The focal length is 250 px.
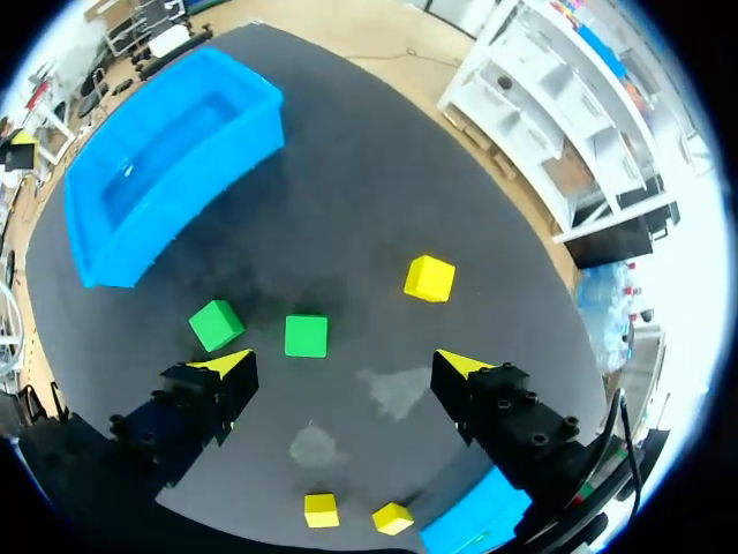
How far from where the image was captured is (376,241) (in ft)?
0.69

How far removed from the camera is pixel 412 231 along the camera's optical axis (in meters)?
0.22

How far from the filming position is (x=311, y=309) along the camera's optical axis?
195mm

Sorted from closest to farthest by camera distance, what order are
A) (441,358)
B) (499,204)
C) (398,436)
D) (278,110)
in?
(441,358)
(278,110)
(398,436)
(499,204)

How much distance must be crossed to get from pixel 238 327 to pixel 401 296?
0.454 ft

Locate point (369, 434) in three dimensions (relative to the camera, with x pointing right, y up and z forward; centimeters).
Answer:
(1.4, -15.0, 18.5)

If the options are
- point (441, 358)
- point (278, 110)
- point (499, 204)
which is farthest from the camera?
point (499, 204)

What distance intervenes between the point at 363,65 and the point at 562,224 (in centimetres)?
158.1

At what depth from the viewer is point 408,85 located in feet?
3.85

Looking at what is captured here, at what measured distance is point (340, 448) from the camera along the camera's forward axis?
0.18m

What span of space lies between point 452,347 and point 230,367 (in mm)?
193

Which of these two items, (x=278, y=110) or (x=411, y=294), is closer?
(x=278, y=110)

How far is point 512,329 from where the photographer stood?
0.720ft

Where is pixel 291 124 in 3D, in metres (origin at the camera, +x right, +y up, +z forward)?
(-0.067, 0.153, 0.218)

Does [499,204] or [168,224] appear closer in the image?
[168,224]

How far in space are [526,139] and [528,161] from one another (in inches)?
5.53

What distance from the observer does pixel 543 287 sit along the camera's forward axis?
0.23 m

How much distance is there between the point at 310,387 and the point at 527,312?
0.799 ft

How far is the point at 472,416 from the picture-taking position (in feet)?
0.21

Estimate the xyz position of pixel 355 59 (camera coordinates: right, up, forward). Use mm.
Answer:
(8, 1380, 1159)

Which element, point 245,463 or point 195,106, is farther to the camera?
point 195,106

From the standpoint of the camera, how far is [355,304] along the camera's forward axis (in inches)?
7.91

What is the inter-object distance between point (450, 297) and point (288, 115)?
24.9 cm
